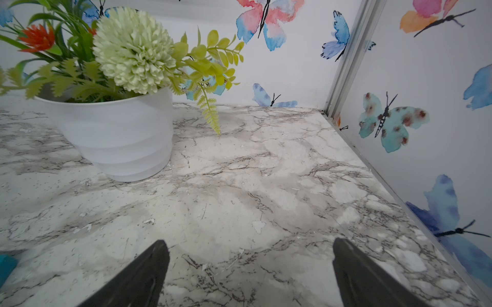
- pre-approach end effector alignment for the white flower pot located at (116, 138) (cm; count right and down as positive): [-14, -2]
